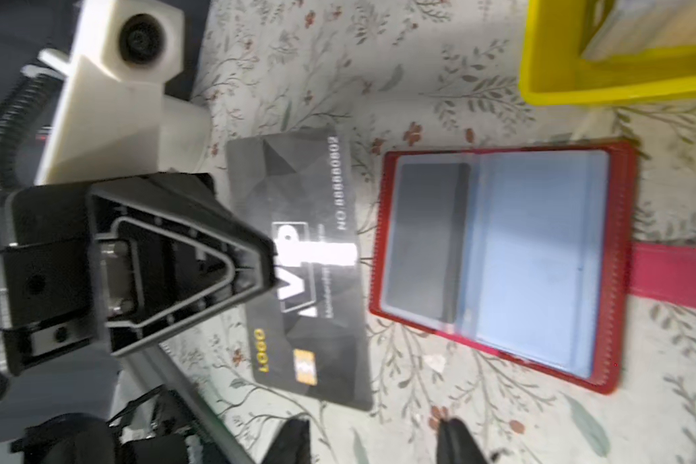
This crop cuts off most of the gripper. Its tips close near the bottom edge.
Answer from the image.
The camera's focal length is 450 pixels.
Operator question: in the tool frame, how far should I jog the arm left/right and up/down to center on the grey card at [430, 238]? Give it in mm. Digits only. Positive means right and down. [29, 59]
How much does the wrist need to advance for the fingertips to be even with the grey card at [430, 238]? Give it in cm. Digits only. 16.8
